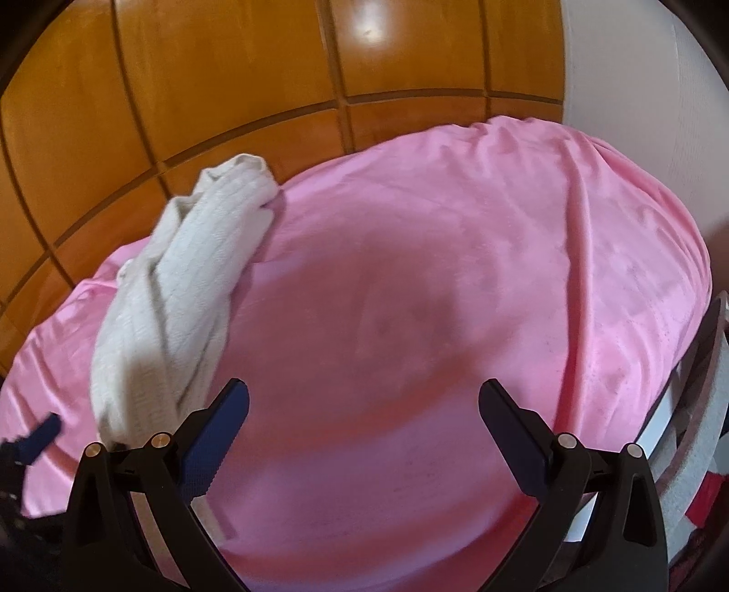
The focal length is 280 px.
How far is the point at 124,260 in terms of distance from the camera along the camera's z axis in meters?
0.420

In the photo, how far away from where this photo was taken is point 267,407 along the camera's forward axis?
199 millimetres

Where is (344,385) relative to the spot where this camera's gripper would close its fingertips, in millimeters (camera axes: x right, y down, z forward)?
(-16, 25, 74)

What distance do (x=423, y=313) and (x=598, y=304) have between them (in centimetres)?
19.0

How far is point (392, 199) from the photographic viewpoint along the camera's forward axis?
0.387 meters

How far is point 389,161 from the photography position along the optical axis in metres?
0.464

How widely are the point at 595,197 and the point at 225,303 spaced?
0.599 metres

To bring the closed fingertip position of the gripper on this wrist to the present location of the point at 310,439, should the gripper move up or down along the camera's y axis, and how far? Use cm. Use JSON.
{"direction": "down", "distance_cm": 5.9}

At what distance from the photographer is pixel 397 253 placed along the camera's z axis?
0.300 metres

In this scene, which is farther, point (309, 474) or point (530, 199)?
point (530, 199)

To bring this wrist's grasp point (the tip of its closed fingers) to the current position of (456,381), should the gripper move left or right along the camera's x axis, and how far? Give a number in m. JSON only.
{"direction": "right", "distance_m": 0.065}

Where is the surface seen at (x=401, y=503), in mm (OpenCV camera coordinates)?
(23, 125, 142)

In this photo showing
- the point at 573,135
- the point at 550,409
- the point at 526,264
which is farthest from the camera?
the point at 573,135

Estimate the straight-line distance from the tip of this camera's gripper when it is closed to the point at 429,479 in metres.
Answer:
0.088

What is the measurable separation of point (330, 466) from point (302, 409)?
0.049 meters

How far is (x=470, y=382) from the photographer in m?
0.186

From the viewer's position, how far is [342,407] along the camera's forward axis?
7.54 inches

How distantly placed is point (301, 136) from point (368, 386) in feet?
1.645

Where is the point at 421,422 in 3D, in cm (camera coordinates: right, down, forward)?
(3.8, 8.1, 17.5)

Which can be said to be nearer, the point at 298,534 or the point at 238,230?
the point at 298,534

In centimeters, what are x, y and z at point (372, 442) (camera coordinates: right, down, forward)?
(0.5, 9.3, 17.1)

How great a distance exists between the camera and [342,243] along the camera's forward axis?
1.066 feet

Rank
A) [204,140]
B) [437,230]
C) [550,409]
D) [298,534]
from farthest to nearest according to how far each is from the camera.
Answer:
[204,140]
[437,230]
[550,409]
[298,534]

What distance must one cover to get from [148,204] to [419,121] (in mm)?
621

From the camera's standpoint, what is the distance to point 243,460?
0.169 m

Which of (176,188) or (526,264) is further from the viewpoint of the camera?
(176,188)

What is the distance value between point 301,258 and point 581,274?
1.026 feet
